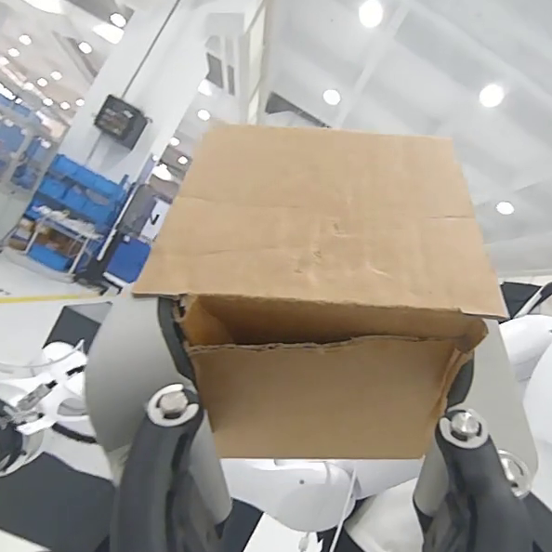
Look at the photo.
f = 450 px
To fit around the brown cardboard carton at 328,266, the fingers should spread 0.084 metres.
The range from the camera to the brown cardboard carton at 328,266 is 0.105 metres.
